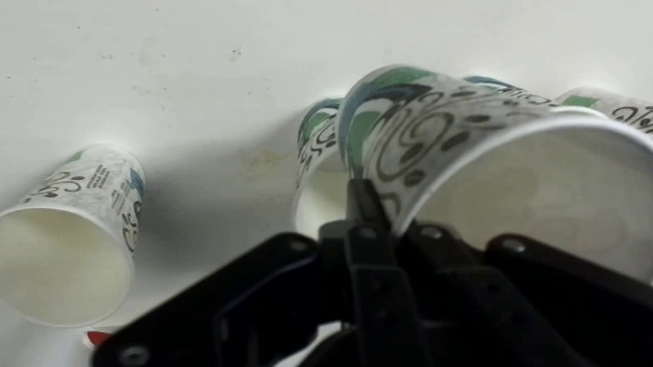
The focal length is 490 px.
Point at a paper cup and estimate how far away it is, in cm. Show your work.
Pixel: (55, 243)
Edge pixels: (34, 188), (122, 301)
Size in pixels = sqrt((122 - 34)^2 + (301 - 188)^2) = 143 px
Physical size ≈ 8.3 cm
Depth = focal length * physical size / size in pixels = 490 * 8.3 / 143 = 28.4 cm
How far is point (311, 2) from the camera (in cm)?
33.2
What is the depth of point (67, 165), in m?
0.33
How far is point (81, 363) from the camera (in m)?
0.40
